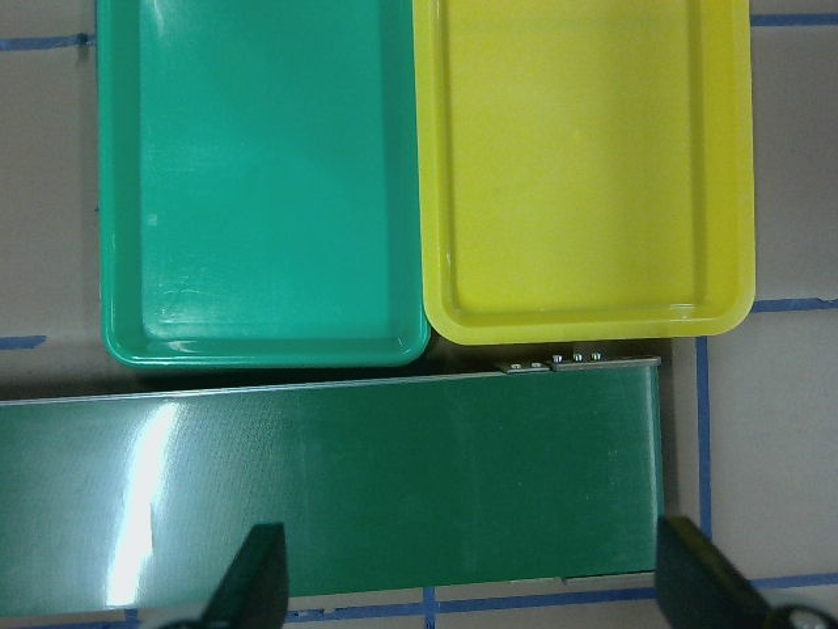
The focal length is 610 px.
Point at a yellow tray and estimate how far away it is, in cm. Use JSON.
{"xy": [585, 153], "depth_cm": 50.4}
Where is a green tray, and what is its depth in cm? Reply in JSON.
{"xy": [259, 206], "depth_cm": 49.2}
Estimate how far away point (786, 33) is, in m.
0.506
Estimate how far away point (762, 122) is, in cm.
50.8
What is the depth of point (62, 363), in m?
0.493
